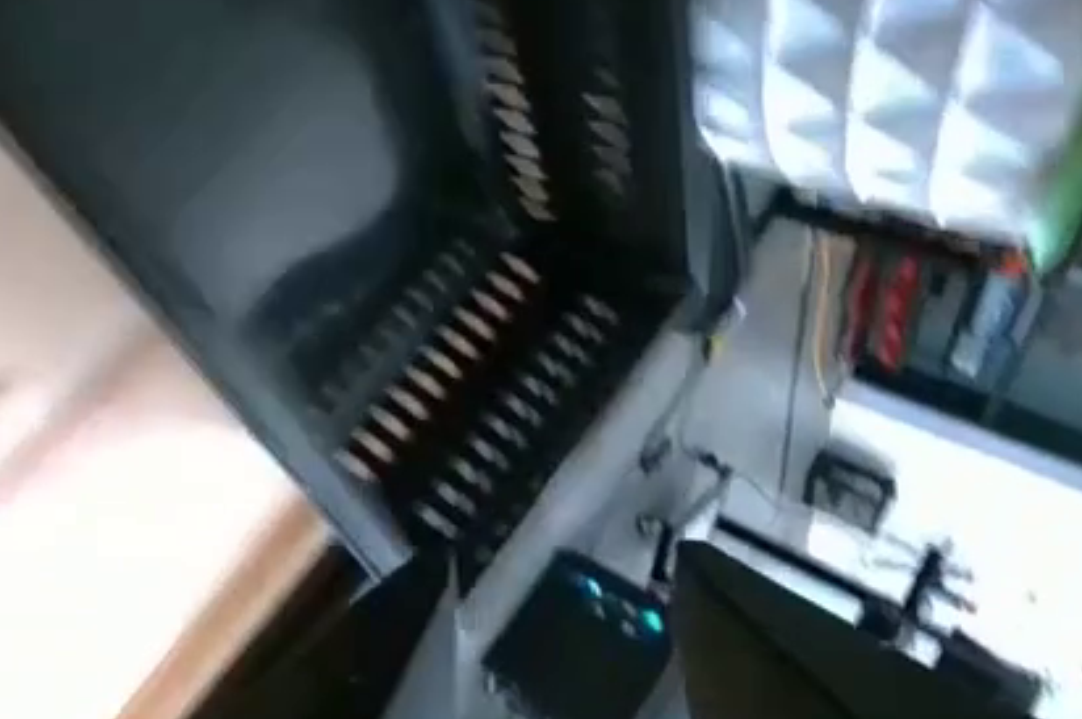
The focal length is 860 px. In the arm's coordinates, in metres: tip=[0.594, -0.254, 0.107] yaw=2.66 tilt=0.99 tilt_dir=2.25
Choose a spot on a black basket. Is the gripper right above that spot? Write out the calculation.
Black basket: at (397, 271)
Going straight down, the gripper lands at: (109, 328)
Error right in the picture ≈ 0.071 m
Error up in the picture ≈ -0.018 m, ignoring height (the point only appears above the landing spot because of the viewpoint)
Picture right, in the arm's axes = (cos(yaw), sin(yaw)) = (cos(2.66), sin(2.66)) = (-0.886, 0.463)
Picture up, in the arm's axes = (-sin(yaw), cos(yaw)) = (-0.463, -0.886)
Move = error right · picture right + error up · picture up = 0.071 · (-0.886, 0.463) + (-0.018) · (-0.463, -0.886) = (-0.055, 0.049) m
Target = tip + move = (0.594, -0.254) + (-0.055, 0.049) = (0.539, -0.205) m
Length of the move = √((-0.055)² + 0.049²) = 0.074 m
Lined up (within 0.02 m)? 0.074 ≥ 0.02, so no
